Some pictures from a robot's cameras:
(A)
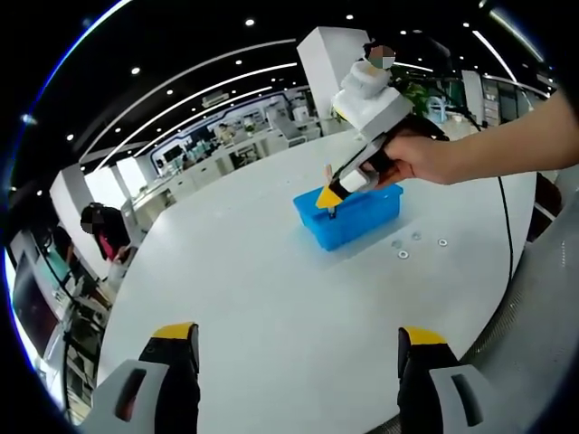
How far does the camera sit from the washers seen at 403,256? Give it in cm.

24.6

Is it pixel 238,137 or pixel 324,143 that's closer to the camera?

pixel 324,143

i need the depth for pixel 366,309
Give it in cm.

20.4

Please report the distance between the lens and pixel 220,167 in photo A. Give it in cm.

241.8

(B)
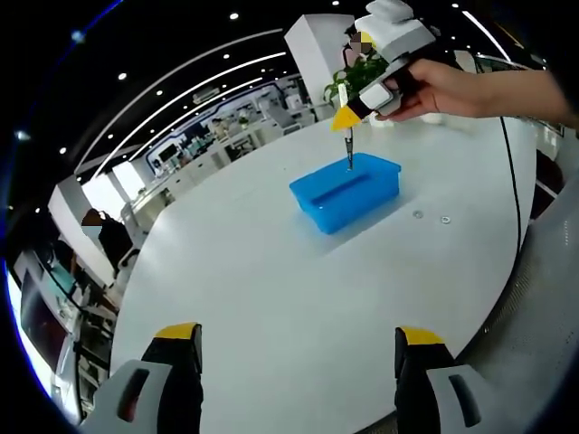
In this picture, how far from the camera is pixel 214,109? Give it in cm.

382.6

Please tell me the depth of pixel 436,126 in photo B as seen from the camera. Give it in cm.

50.5

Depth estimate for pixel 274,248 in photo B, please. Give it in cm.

31.5

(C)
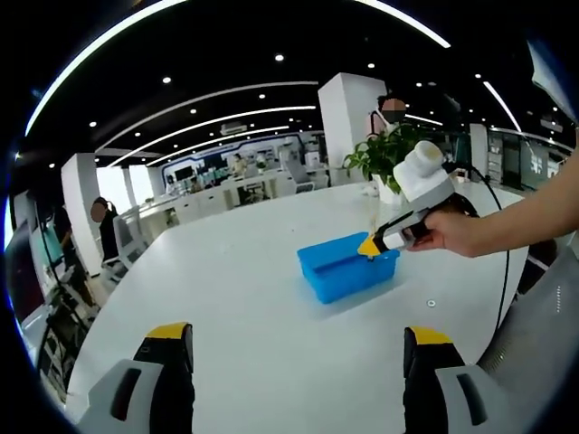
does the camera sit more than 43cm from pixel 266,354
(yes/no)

No

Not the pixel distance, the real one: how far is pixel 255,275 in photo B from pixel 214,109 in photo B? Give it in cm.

533.2

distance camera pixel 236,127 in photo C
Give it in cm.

444.3

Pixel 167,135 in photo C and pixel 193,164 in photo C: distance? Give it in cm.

120.5

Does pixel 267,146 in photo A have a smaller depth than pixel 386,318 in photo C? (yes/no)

No

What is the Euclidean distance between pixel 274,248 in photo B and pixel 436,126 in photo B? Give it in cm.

73.8

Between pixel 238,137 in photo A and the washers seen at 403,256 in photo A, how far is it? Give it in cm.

446.6

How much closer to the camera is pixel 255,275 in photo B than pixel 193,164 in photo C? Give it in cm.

409.5

